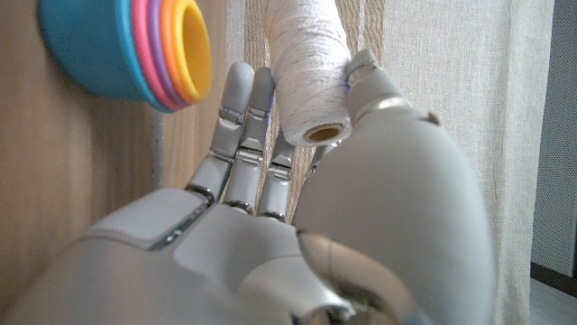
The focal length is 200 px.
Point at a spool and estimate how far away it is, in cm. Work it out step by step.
Position in the image: (306, 62)
Edge pixels: (272, 76), (346, 66)
Span in pixels = sqrt((346 - 272)^2 + (76 - 66)^2) = 75 px
Physical span: about 4.2 cm
Distance from the camera = focal length * physical span / span in pixels = 200 * 4.2 / 75 = 11.2 cm
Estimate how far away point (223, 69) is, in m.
0.408
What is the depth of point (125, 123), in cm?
14.7
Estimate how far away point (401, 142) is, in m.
0.062
